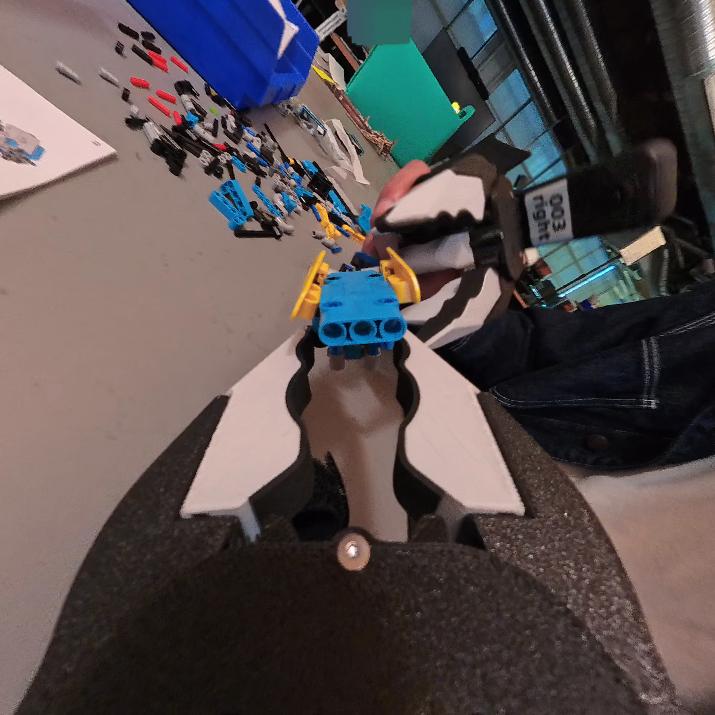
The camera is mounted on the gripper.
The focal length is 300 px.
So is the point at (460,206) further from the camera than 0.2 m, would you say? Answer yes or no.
No.
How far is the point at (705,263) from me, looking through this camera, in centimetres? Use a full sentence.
In this image, the depth of the point at (705,263) is roughly 394.2 cm.
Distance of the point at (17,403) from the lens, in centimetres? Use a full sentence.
In this image, the depth of the point at (17,403) is roughly 10.6 cm.
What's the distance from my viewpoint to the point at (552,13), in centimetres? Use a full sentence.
Relative to the camera, the point at (552,13) sits at a depth of 368.3 cm.
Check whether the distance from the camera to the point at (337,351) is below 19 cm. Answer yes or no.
Yes.
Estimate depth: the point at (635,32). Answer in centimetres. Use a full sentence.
The estimated depth of the point at (635,32) from the camera is 307.6 cm.
